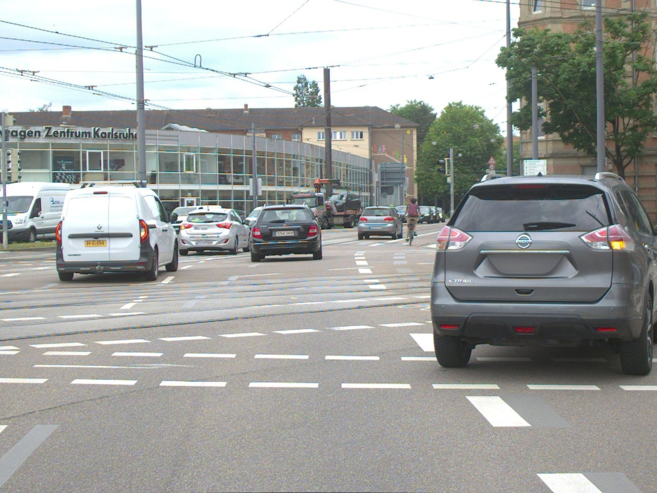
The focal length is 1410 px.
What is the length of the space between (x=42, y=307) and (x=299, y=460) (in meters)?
11.5

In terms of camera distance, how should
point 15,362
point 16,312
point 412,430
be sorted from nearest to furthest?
point 412,430, point 15,362, point 16,312

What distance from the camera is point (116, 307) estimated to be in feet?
60.8

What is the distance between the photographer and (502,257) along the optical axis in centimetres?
1104

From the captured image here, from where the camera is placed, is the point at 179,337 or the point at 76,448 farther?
the point at 179,337

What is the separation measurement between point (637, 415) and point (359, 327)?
616 centimetres

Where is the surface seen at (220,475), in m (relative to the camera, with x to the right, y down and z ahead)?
(-0.59, 1.25, 7.69)

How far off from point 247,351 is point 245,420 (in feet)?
13.2

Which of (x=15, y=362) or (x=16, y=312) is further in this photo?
(x=16, y=312)

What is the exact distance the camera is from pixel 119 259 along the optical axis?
82.4ft

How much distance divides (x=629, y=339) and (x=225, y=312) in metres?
7.68

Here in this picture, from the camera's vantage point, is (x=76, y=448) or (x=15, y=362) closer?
(x=76, y=448)

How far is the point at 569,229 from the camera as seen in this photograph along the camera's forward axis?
11009 mm

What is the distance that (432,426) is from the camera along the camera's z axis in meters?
9.38

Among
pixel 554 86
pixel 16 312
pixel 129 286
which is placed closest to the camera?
pixel 16 312

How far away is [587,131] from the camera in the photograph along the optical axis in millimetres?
71809

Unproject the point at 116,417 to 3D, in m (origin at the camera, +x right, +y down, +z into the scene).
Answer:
(-1.44, 1.16, 9.55)

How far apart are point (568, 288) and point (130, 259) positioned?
1519cm

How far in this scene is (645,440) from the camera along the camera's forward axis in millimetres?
8878

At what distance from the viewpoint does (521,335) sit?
11.0m

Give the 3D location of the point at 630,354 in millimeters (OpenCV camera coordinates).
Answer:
(2425, 859, 11335)

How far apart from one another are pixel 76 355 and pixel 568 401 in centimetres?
471

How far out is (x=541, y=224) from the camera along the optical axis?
1106 cm
